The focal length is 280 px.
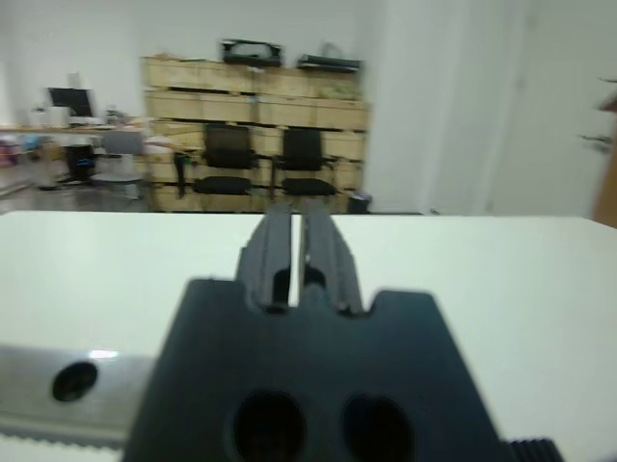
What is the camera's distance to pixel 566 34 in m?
1.970

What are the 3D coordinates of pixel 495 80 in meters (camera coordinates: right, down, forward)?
(1.757, -1.339, 2.458)

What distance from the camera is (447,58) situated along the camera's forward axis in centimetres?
244.4

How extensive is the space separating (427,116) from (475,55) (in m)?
0.606

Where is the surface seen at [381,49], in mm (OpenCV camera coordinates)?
(747, -1580, 2434)

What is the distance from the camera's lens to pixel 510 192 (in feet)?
8.220

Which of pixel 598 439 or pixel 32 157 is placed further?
pixel 32 157

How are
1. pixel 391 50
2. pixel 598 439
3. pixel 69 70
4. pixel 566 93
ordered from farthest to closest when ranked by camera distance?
pixel 69 70
pixel 391 50
pixel 566 93
pixel 598 439

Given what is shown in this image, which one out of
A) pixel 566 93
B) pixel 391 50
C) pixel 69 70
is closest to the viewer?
pixel 566 93

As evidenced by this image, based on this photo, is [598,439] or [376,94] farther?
[376,94]

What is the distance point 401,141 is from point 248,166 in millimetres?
1463

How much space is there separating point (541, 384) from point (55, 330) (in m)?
0.462

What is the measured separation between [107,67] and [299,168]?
233.5 centimetres

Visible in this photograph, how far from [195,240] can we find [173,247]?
44 millimetres

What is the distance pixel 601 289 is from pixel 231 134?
97.17 inches

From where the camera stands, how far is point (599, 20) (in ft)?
5.654

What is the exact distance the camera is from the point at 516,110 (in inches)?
95.88

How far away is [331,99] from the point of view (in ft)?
8.757

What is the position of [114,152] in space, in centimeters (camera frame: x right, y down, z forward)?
(-153.4, -68.6, 241.4)

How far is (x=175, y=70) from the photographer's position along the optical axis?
2.575 meters

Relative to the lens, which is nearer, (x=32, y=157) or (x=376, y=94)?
(x=376, y=94)

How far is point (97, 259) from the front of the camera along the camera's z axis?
1.395 feet

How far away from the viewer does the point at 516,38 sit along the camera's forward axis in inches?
92.29
